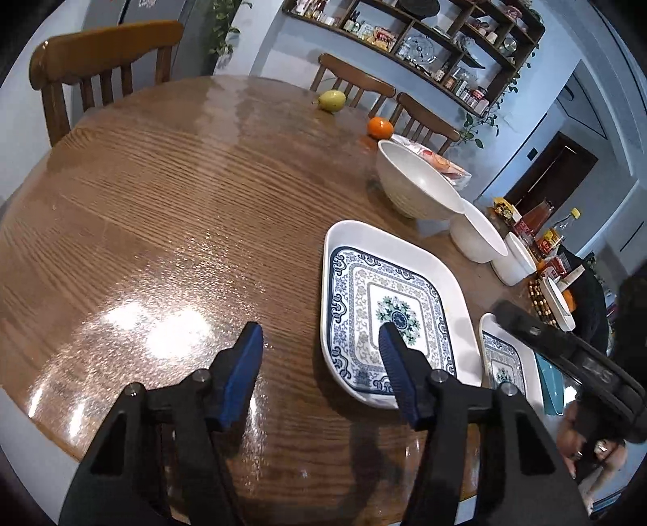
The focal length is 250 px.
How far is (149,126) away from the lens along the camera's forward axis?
0.218 m

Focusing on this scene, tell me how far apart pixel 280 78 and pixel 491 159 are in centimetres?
145.8

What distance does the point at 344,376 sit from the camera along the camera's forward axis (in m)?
0.144

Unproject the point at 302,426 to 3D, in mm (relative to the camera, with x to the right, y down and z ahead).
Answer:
(-13, 92, 119)

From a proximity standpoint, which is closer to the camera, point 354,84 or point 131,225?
point 131,225

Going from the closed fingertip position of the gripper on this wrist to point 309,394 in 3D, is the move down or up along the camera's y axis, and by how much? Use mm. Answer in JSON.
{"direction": "down", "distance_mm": 43}

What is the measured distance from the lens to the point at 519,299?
14.52 inches

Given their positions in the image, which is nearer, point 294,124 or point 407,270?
point 407,270

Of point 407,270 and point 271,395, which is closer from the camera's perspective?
point 271,395

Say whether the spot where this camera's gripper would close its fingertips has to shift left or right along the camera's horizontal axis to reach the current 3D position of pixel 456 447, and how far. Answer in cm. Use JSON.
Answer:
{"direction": "right", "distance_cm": 3.4}

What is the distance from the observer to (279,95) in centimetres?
47.0

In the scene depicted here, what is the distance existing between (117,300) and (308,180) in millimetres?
230

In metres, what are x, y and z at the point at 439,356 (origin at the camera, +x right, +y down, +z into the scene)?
(0.097, 0.078, 0.184)

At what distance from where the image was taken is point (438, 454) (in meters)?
0.044

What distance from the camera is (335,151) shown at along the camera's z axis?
366 mm

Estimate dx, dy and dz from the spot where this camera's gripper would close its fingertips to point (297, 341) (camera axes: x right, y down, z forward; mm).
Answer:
(-17, 15, 22)

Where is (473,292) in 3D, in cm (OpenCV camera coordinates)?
(19.8, 3.8, 28.9)

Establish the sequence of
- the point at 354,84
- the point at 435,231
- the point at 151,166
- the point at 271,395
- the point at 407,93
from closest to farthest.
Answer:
the point at 271,395 → the point at 151,166 → the point at 435,231 → the point at 354,84 → the point at 407,93

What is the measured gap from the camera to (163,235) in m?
0.152

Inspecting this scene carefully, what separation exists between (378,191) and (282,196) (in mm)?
156

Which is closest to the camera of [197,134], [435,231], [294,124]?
[197,134]

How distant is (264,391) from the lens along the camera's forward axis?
12.4 cm

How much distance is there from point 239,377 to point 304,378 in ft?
0.224

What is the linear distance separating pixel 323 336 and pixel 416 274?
0.130 m

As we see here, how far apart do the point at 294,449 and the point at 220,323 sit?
86mm

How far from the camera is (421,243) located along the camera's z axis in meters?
0.298

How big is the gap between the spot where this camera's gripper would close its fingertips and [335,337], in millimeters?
32
